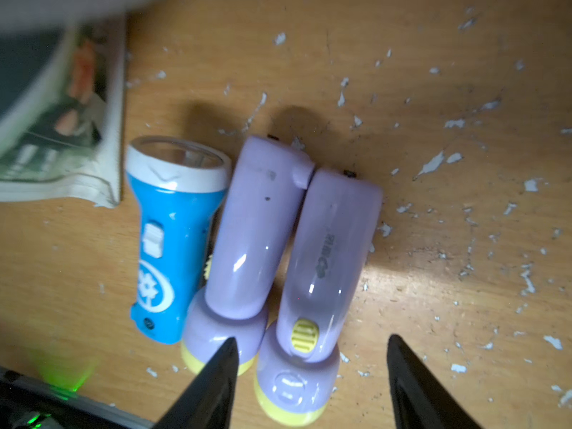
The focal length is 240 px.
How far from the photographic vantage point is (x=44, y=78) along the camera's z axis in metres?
0.11

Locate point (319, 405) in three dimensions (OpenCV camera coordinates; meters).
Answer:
(0.017, 0.089, 0.120)

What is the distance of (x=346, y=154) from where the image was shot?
0.422 ft

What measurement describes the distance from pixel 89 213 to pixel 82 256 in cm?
3.7

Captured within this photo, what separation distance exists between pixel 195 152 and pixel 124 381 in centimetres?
21.2

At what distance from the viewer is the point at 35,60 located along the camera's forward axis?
0.331 ft

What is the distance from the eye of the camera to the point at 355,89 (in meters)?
0.12

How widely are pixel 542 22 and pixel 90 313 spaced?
337mm

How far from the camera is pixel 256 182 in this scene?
4.27 inches

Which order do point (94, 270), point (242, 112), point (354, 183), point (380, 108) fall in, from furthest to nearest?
point (94, 270) → point (242, 112) → point (380, 108) → point (354, 183)

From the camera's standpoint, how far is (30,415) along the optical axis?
0.791ft

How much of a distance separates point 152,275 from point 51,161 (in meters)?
0.07

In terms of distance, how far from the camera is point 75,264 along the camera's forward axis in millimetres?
207

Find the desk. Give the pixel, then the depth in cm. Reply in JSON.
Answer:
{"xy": [479, 222], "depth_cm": 11.7}

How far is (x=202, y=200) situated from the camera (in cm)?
12.1

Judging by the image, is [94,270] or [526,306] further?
[94,270]

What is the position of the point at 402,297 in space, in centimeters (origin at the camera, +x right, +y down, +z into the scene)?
(6.9, 4.5, 13.6)

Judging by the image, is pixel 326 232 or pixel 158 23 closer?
pixel 326 232
